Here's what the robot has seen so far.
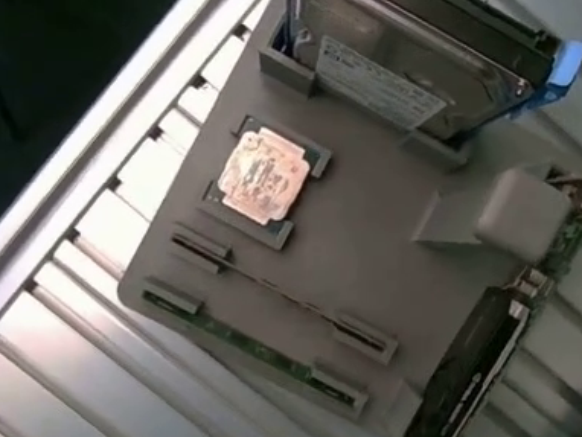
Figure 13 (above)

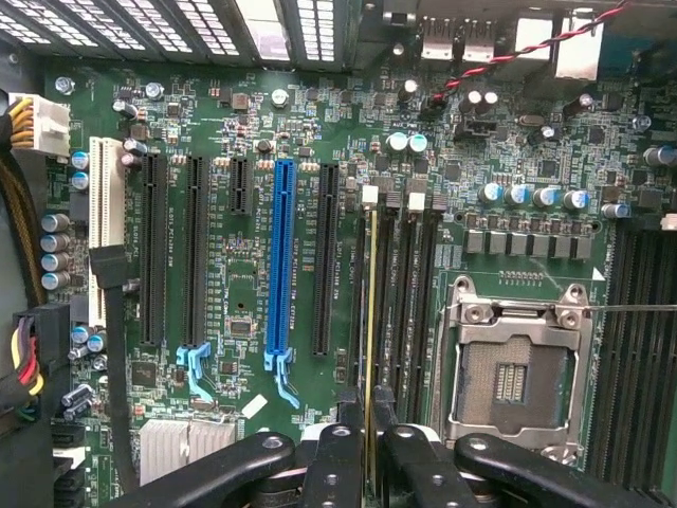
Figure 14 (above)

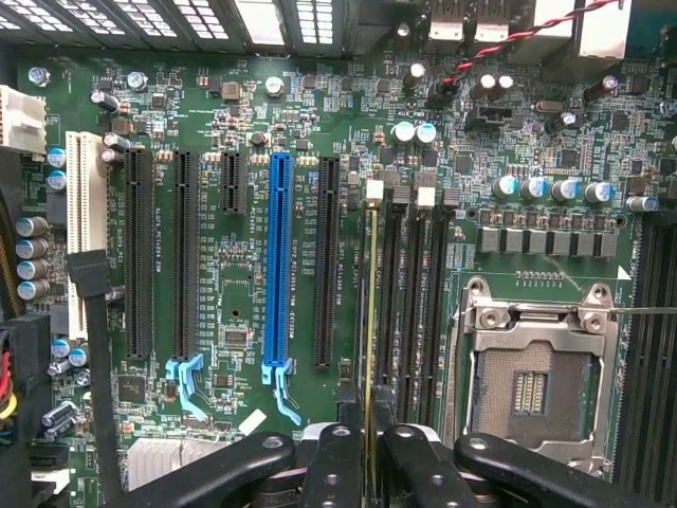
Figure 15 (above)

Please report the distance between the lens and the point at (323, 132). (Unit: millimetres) 180 millimeters
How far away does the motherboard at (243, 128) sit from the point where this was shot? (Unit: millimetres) 180 millimeters
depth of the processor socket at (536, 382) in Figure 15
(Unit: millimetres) 189 millimeters
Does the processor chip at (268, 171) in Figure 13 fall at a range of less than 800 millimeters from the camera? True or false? True
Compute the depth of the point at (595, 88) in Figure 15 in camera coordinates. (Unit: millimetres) 172 millimeters
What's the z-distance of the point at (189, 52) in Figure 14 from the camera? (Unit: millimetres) 179 millimeters
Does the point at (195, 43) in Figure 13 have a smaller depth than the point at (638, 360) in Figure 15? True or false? False
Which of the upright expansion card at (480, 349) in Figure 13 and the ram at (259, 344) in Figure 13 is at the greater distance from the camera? The ram
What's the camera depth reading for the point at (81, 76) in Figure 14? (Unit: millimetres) 193 millimeters
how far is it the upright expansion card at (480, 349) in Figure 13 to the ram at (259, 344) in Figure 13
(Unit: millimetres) 128 millimeters
